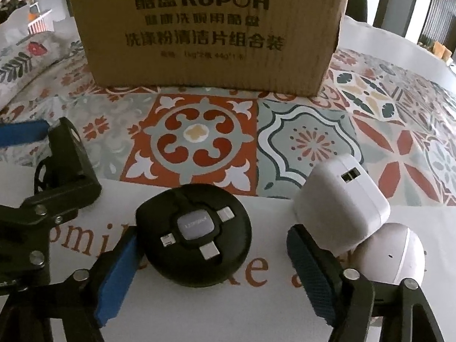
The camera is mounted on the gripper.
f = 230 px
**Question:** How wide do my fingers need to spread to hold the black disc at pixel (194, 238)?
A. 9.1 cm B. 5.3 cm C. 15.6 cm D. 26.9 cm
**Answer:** B

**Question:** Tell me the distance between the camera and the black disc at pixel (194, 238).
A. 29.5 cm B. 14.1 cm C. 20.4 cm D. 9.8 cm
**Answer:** D

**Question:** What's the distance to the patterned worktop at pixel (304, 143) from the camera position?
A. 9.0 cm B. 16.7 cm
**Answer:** B

